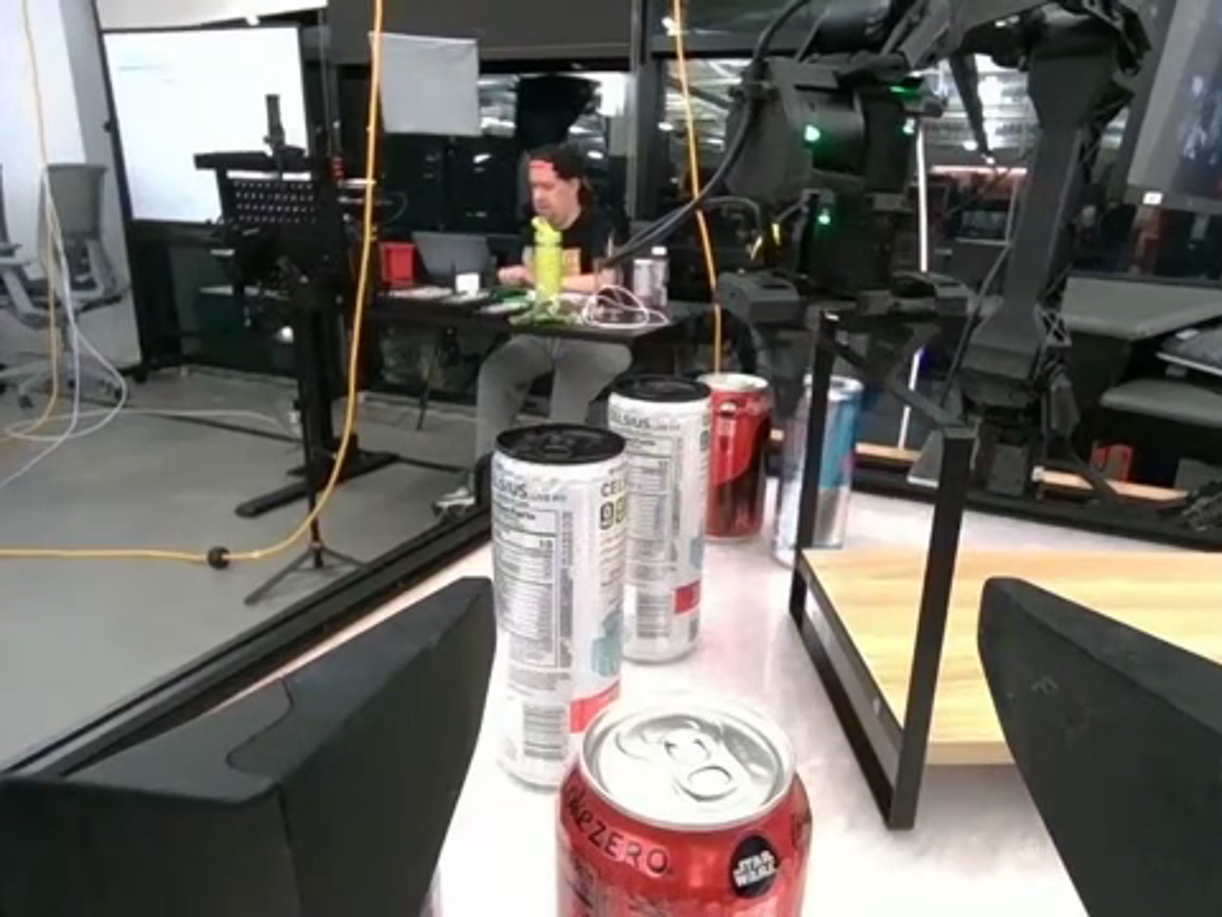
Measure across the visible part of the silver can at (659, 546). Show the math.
Real size: about 16.2 cm
Endpoints: (659, 378), (659, 661)
Apparent size = 661 - 378 = 283 px
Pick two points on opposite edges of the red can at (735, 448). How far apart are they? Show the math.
Real size: about 12.8 cm
Endpoints: (735, 375), (735, 538)
Apparent size = 538 - 375 = 163 px
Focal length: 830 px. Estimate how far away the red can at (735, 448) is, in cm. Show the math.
Depth = focal length * real size / apparent size = 830 * 12.8 / 163 = 65.2 cm
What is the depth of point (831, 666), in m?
0.470
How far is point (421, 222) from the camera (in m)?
3.515
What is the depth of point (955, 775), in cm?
39.6
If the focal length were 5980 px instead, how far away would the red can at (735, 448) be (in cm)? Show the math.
Depth = focal length * real size / apparent size = 5980 * 12.8 / 163 = 469.6 cm
